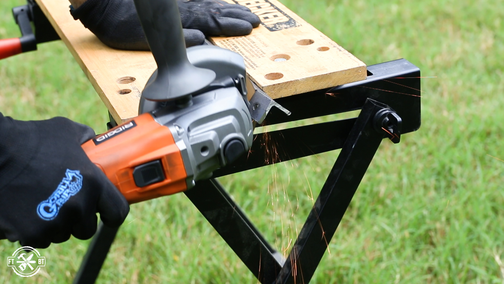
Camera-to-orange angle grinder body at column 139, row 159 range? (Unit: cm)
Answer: 86.6
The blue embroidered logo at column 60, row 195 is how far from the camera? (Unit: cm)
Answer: 83.2
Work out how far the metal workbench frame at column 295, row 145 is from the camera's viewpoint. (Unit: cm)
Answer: 108.3
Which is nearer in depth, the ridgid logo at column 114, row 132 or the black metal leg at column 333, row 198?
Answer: ridgid logo
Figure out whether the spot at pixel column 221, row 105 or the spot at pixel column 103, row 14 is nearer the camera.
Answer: spot at pixel column 221, row 105
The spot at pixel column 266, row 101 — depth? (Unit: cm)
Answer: 96.8
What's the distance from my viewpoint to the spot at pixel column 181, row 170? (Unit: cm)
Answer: 87.6
